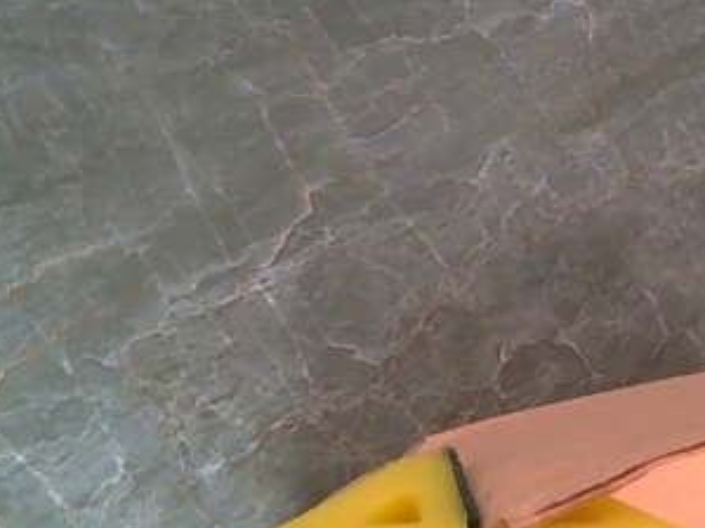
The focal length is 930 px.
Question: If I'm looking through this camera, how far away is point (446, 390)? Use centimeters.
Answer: Approx. 21.6 centimeters.

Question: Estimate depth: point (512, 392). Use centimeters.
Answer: Approx. 22.0 centimeters.

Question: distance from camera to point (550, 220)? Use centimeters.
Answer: Approx. 22.4 centimeters.

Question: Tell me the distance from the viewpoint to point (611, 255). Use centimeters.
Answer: Approx. 22.8 centimeters.

